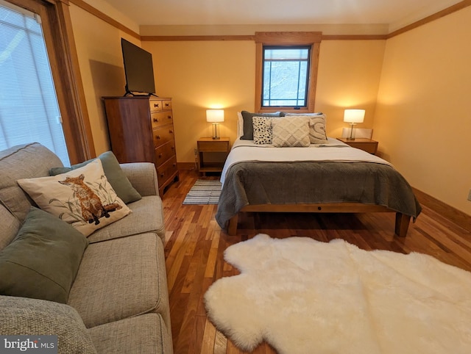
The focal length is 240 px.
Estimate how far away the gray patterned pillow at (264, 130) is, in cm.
318.7
